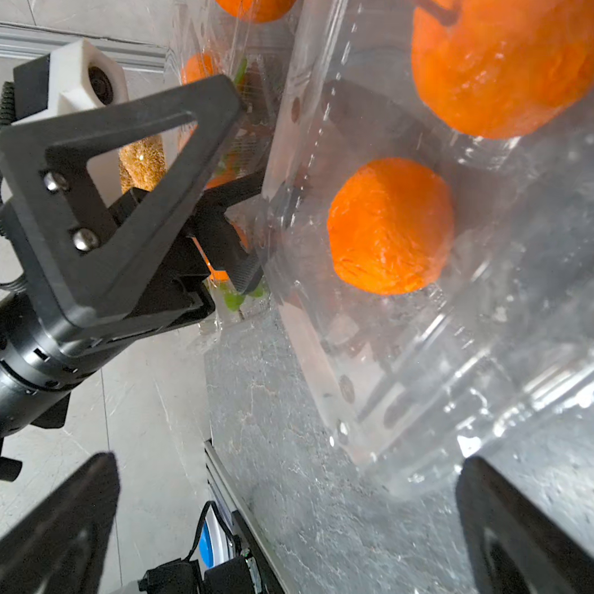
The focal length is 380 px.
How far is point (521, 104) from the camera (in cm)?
10.6
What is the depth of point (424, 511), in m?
0.202
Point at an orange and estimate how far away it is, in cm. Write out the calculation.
Position in the image: (392, 216)
Edges: (390, 158), (390, 294)
Size in the image = 294 - 158 = 136 px
Real size ~ 5.3 cm
Distance from the camera = focal length * real size / size in the image = 380 * 5.3 / 136 = 14.8 cm
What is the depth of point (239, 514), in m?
0.537
